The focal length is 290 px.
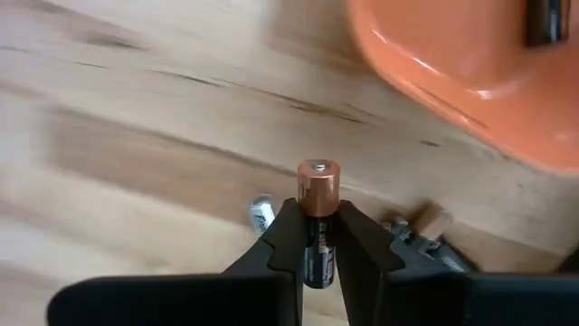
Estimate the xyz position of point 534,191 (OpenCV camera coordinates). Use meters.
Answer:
(0.133, 0.016, 0.163)

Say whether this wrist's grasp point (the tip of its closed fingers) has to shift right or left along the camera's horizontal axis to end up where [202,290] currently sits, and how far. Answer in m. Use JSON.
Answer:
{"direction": "left", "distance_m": 0.021}

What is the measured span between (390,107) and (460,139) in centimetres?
4.1

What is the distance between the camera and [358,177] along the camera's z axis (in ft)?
0.540

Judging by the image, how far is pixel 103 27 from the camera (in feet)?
0.464

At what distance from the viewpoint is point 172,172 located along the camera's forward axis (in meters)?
0.169

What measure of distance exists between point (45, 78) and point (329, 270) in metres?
0.172

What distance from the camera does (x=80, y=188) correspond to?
0.579ft

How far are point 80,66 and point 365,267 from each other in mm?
167

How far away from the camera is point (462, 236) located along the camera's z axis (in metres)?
0.175

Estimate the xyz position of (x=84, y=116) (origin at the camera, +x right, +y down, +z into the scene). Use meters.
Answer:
(-0.115, -0.026, 0.159)

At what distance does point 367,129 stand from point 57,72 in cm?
16.4

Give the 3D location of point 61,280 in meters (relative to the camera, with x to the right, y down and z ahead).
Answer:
(-0.166, 0.083, 0.206)

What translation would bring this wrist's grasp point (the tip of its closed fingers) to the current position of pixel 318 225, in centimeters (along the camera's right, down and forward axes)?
(-0.3, 0.1, -1.6)

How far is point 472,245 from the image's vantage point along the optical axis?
0.582 ft

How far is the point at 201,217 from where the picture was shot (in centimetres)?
18.0

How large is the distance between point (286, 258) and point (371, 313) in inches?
0.97

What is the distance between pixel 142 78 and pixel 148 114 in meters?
0.019

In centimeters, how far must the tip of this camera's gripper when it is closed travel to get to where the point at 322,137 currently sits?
5.8

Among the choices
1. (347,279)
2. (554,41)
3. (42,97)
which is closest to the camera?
(347,279)

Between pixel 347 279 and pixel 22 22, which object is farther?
pixel 22 22

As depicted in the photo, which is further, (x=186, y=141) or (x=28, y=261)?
(x=28, y=261)

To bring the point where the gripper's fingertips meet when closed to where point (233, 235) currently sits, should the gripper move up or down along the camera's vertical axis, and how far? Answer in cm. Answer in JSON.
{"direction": "down", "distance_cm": 2.7}

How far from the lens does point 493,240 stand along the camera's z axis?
0.576ft

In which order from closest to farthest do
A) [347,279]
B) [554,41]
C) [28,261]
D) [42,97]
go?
[347,279]
[554,41]
[42,97]
[28,261]

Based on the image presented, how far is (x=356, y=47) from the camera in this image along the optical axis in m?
0.139
